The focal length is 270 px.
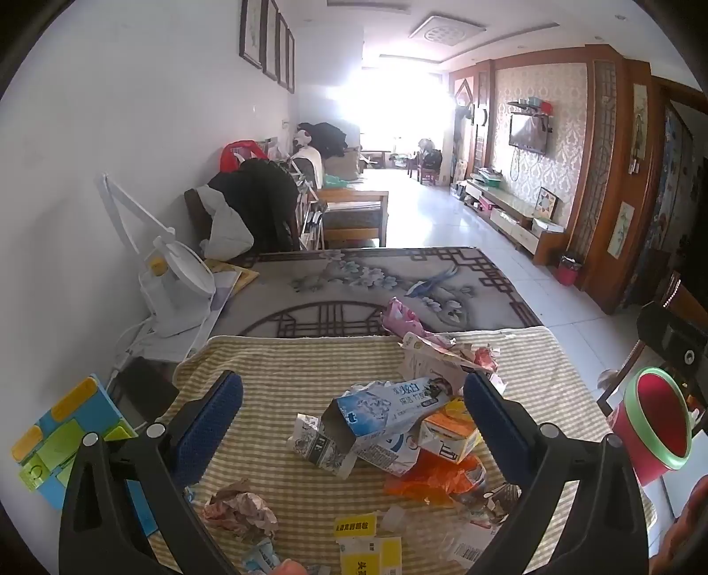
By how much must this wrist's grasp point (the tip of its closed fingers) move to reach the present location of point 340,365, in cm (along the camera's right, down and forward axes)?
(-2.1, 7.3, 29.6)

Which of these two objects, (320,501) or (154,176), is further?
(154,176)

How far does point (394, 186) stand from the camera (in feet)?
14.409

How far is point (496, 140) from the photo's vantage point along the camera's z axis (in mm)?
3031

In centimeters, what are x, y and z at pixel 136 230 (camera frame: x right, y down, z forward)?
(-43.3, -13.4, 40.3)

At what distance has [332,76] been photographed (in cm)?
262.6

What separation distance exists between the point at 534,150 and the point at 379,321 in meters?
3.190

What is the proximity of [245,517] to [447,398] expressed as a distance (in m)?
0.272

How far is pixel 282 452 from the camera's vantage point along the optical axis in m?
0.302

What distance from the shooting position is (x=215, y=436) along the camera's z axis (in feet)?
0.257

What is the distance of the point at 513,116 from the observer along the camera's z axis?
7.973ft

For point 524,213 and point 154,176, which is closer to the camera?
point 154,176

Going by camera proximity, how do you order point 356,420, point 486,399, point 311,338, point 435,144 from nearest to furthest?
point 486,399, point 356,420, point 311,338, point 435,144

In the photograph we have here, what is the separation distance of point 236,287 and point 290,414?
36.4 centimetres

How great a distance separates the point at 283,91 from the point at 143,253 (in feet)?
7.826

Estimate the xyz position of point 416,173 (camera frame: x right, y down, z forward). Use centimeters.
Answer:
(122.0, -240.9, 480.2)

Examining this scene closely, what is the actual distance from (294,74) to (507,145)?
2836mm

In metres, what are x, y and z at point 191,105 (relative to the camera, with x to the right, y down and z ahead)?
(-0.525, -0.623, 0.597)

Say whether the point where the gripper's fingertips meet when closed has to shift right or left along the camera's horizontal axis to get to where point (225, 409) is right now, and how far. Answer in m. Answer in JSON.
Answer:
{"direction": "left", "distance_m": 0.048}

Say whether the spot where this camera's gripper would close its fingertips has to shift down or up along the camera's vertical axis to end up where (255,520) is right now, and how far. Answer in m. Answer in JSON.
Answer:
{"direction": "down", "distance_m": 0.191}

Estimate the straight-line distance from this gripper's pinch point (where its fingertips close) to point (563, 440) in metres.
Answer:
0.099

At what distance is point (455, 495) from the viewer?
22.4 cm

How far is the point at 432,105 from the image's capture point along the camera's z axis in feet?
13.881

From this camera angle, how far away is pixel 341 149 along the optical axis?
309.2 cm

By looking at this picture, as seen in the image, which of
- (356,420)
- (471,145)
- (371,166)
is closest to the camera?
(356,420)

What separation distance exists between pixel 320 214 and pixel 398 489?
159.8 cm

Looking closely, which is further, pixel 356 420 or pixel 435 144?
pixel 435 144
